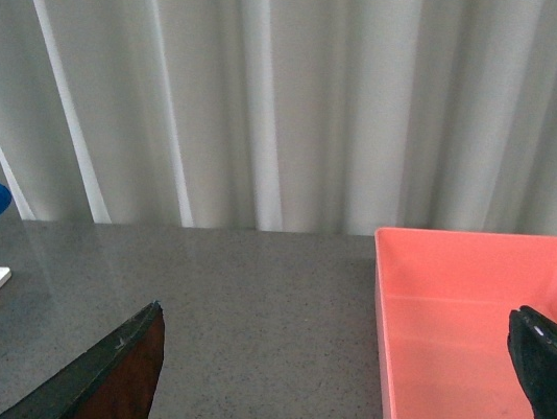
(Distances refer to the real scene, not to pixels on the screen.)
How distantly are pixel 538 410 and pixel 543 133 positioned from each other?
2.135 feet

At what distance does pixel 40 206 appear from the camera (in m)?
0.78

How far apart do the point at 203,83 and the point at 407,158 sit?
326 mm

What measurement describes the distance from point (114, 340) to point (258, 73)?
56.5 cm

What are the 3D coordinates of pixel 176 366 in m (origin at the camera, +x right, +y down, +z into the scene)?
(-0.114, 0.176, 0.465)

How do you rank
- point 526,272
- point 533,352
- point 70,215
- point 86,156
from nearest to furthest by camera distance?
point 533,352
point 526,272
point 86,156
point 70,215

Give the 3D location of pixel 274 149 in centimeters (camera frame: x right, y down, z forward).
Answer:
(-0.5, -9.1, 64.2)

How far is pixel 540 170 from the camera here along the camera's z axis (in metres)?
0.64

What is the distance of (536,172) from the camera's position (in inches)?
25.30

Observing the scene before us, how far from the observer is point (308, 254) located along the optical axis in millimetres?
655

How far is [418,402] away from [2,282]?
588 millimetres

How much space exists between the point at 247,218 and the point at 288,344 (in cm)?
31.1

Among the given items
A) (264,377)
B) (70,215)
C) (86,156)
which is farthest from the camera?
(70,215)

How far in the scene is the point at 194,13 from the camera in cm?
58.5

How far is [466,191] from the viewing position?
644mm

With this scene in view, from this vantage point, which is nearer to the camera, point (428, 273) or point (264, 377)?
point (264, 377)

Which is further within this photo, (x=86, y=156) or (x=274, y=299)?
(x=86, y=156)

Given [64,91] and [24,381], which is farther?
[64,91]

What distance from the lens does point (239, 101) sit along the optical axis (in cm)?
65.7

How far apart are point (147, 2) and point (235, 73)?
0.15 metres

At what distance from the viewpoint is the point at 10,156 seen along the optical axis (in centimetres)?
71.9

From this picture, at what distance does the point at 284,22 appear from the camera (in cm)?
55.6

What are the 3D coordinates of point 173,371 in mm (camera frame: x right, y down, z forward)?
(-116, 179, 458)
